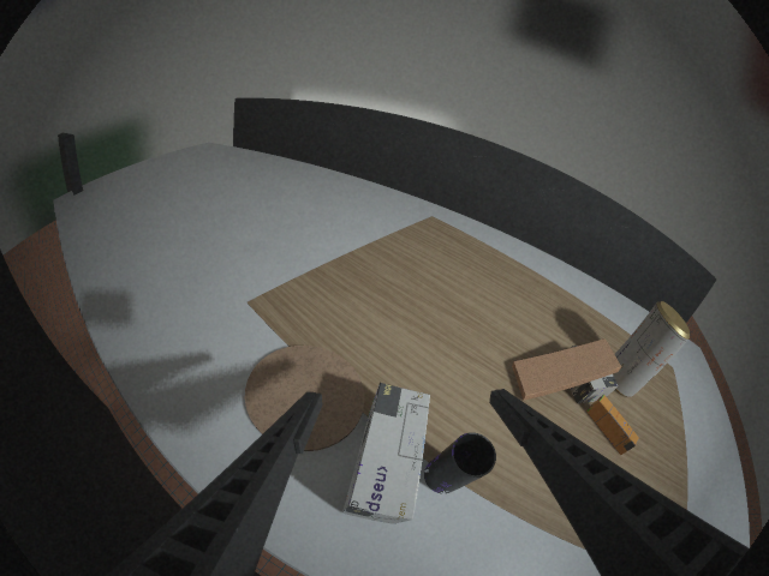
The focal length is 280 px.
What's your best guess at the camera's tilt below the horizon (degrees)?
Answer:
38 deg.
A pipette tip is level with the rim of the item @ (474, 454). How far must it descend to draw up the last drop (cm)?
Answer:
4.5 cm.
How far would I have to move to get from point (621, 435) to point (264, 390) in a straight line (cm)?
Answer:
35.7 cm.
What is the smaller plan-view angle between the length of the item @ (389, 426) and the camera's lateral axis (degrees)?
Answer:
79 deg.
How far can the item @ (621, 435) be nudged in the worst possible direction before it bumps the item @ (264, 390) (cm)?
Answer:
24.7 cm.
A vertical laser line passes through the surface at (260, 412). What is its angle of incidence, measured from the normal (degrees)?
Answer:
0 deg.
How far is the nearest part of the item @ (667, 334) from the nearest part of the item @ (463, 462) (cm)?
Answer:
25.6 cm.
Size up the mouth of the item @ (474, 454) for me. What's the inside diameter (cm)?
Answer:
2.8 cm.
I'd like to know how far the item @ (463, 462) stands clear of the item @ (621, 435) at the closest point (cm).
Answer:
17.6 cm.
